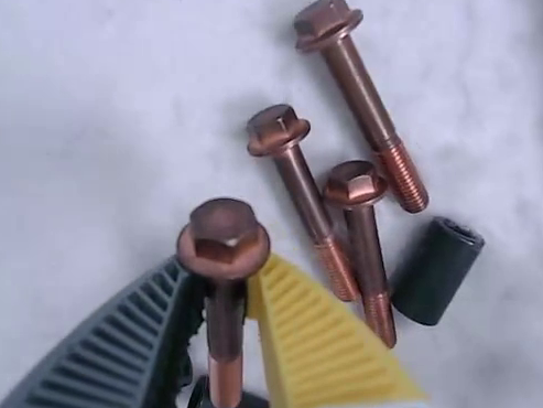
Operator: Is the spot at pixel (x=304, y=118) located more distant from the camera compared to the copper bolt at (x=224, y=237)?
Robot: Yes.
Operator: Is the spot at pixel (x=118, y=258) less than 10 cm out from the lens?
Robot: No.
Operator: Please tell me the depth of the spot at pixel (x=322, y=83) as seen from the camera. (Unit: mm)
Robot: Its depth is about 164 mm.
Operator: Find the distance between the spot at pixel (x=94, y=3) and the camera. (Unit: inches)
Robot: Estimated at 6.0 in.
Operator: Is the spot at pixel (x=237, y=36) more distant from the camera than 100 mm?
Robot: Yes.
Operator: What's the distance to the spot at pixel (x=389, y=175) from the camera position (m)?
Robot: Around 0.171 m.
